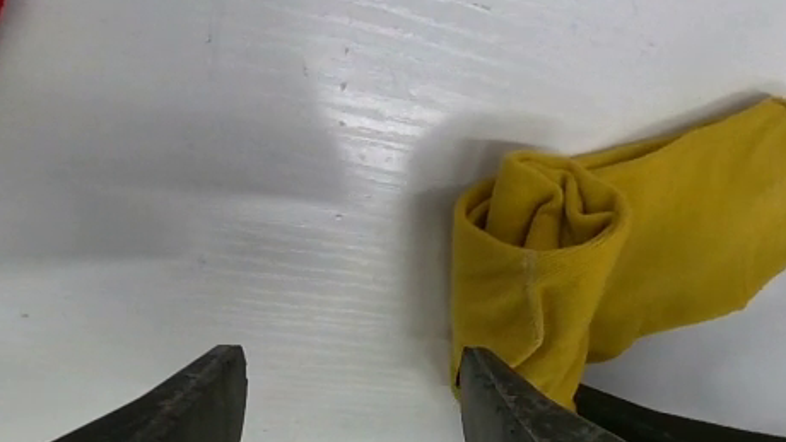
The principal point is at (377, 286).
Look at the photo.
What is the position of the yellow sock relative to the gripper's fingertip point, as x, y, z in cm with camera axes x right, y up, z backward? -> (5.8, 2.5, -1.5)
